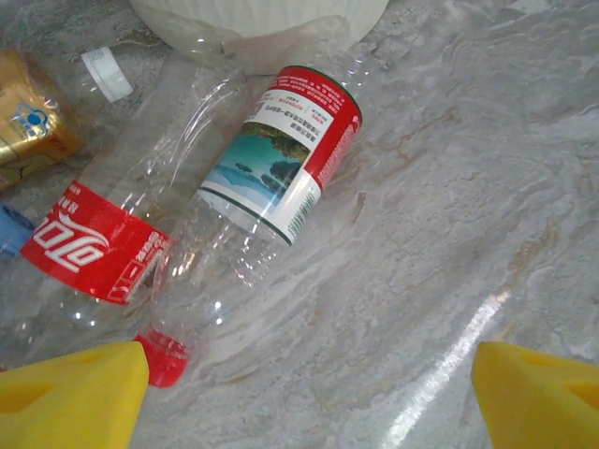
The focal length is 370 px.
Prompt: Left or right of the claw is the cola-label bottle at (94, 245)?
Response: left

Prompt: Report the distance the scenic-label bottle at (281, 159) lies ahead of the fingertips along the gripper's heading. Answer in meters. Roughly is fine.
Response: 0.12

Prompt: How much more forward travel do the fingers need to be level with the cola-label bottle at (94, 245), in meters? Roughly is fine.
Response: 0.09

